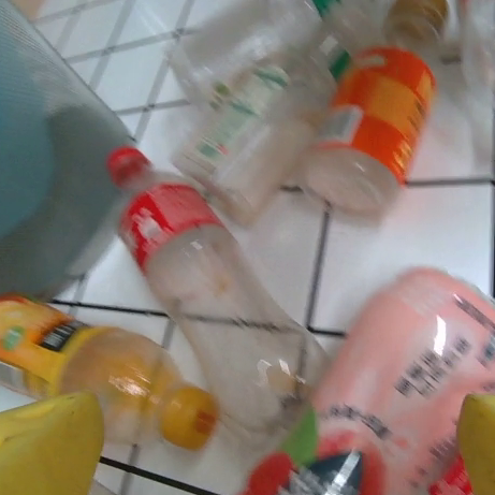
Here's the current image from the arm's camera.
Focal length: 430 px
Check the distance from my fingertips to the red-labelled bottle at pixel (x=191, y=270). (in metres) Approximately 0.167 metres.
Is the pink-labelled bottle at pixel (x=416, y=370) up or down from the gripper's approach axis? Down.
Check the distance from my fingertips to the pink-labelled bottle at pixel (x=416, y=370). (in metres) Approximately 0.087 metres.
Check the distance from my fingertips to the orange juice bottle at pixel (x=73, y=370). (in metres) Approximately 0.185 metres.
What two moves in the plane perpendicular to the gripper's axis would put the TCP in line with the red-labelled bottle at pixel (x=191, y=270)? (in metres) Left by 0.051 metres, then down by 0.045 metres.
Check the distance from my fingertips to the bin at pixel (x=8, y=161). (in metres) Approximately 0.246 metres.
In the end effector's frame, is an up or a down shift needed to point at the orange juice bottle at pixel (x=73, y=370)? Down.
